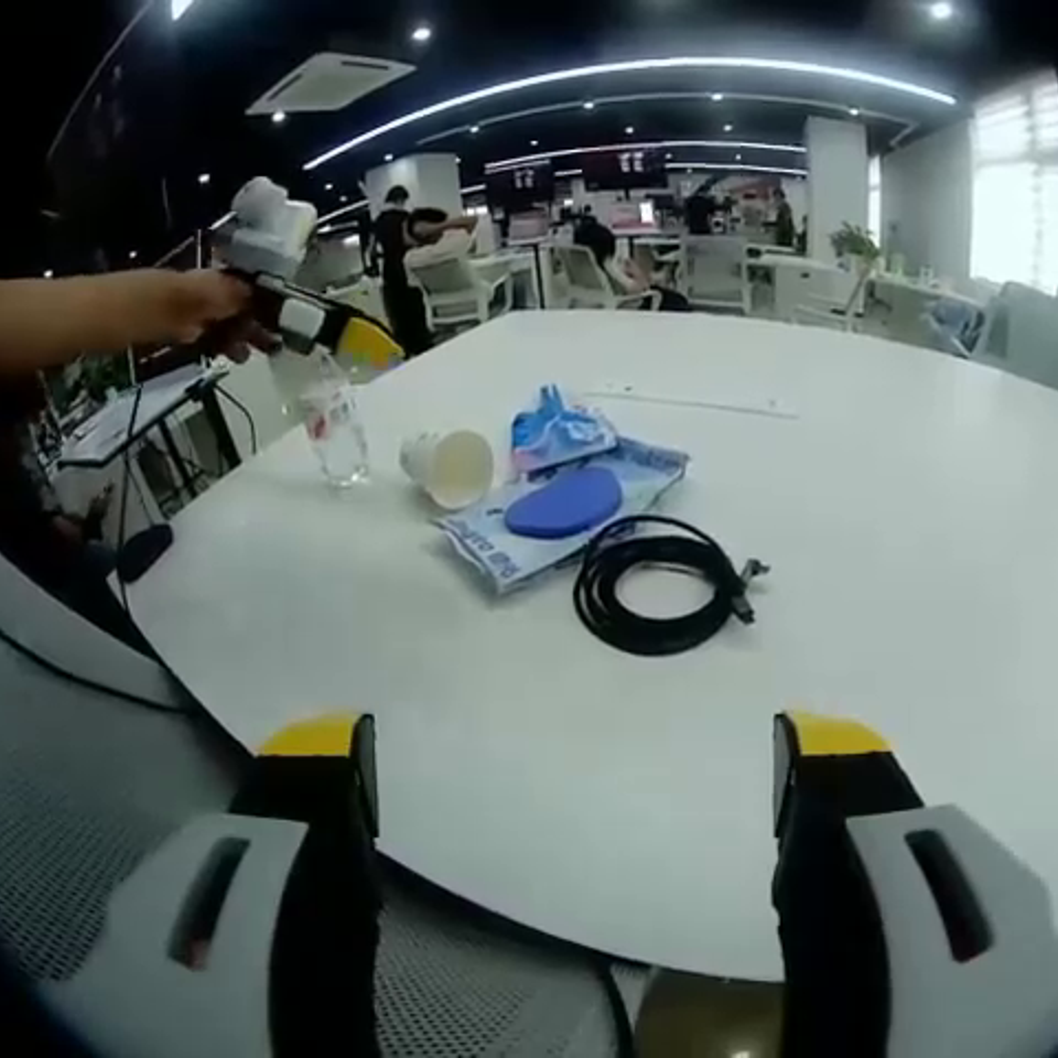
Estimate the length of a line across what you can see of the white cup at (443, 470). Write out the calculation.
Physical span ~ 8.3 cm
Opposite edges: (405, 475), (493, 464)
Span in the image = sqrt((493 - 405)**2 + (475 - 464)**2) = 89 px
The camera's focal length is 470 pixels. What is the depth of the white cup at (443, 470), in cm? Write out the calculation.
Distance from the camera = focal length * physical span / span in the image = 470 * 8.3 / 89 = 43.8 cm
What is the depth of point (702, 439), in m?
0.493
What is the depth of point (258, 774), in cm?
7.0
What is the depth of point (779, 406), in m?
0.558
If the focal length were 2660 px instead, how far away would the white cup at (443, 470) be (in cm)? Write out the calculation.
Distance from the camera = focal length * physical span / span in the image = 2660 * 8.3 / 89 = 248.1 cm
